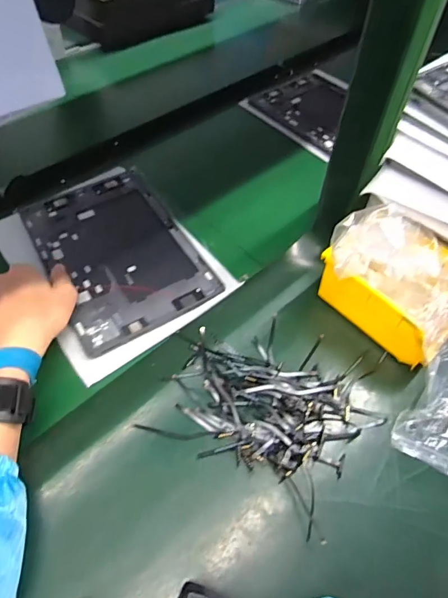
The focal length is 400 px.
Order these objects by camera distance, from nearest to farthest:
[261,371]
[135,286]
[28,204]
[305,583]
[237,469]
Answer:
[305,583] → [237,469] → [261,371] → [135,286] → [28,204]

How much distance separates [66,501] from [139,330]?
17.1 cm

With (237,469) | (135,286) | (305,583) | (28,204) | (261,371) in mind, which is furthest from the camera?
(28,204)

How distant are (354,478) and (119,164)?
50.4 cm

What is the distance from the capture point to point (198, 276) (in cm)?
47.3

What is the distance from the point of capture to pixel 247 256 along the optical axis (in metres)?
0.503

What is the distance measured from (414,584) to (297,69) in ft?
2.641

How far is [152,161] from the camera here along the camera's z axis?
0.603m

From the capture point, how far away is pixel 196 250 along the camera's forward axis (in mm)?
497

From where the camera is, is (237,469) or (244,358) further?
(244,358)

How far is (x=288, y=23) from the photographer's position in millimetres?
1001

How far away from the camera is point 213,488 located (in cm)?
34.8

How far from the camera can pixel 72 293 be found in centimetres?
43.2

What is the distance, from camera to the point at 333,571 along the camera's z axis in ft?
1.021

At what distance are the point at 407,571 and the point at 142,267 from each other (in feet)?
1.273

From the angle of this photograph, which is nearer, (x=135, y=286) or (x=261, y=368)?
(x=261, y=368)

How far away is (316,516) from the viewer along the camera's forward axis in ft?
1.089

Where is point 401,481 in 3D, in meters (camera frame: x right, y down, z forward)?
(0.153, 0.158, 0.348)

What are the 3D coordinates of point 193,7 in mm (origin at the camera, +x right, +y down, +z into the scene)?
(-66, -638, 882)

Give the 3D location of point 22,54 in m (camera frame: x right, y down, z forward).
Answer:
(-0.218, -0.263, 0.435)

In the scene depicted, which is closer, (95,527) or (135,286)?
(95,527)

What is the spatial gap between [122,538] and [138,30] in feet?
3.029

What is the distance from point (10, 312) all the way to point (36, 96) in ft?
0.887
